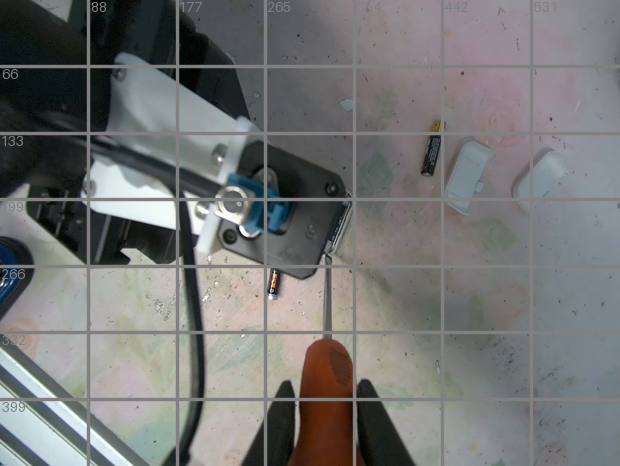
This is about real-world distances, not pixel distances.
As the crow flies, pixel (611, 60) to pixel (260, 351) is 40.9 centimetres.
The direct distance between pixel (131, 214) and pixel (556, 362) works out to 35.8 centimetres.
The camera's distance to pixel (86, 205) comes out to 11.2 centimetres.
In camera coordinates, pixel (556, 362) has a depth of 23.9 centimetres.
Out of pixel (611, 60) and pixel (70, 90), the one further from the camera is pixel (611, 60).
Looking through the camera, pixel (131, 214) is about 9.6 centimetres away.
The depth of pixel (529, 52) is 23.5 centimetres.
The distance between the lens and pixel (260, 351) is 21.6 centimetres.
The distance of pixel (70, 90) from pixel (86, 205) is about 4.3 centimetres.
